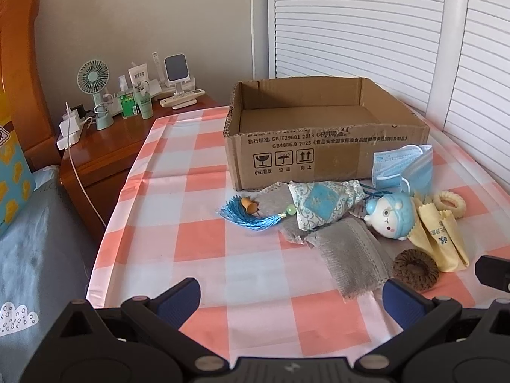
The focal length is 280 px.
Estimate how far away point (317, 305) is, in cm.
22.9
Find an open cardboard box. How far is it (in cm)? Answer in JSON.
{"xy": [324, 138], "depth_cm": 30.4}
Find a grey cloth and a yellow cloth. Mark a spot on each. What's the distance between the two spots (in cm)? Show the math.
Grey cloth: at (351, 257), depth: about 24.4 cm
Yellow cloth: at (439, 240), depth: about 25.1 cm
Offset in the image plane: about 9.5 cm
Depth offset = 25.1 - 24.4 = 0.7 cm
Total distance = sqrt(offset in the image plane^2 + depth offset^2) = sqrt(9.5^2 + 0.7^2) = 9.5 cm
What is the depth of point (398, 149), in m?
0.32
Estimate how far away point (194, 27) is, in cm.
80.7
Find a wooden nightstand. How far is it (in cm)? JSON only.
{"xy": [107, 150], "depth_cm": 55.9}
